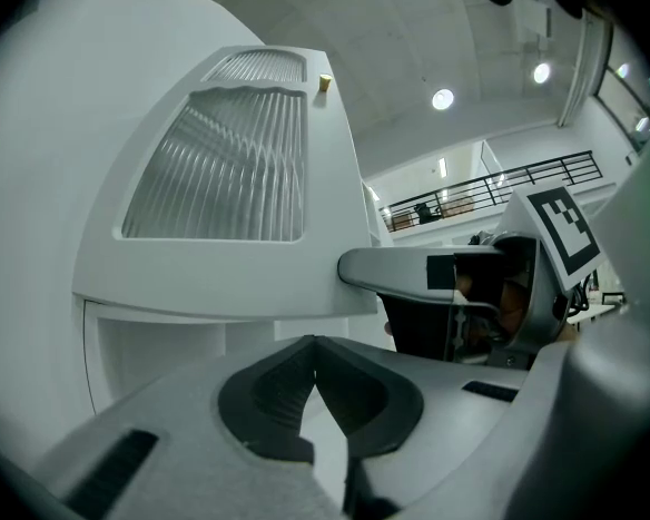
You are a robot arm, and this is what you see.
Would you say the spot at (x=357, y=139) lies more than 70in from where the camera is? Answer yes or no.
yes
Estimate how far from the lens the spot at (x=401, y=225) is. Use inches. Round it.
about 174in
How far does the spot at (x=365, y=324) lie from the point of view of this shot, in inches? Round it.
about 35in
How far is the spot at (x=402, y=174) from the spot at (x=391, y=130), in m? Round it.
about 1.35m
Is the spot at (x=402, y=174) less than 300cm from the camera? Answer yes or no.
no
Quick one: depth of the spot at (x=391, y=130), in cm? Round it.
about 387cm
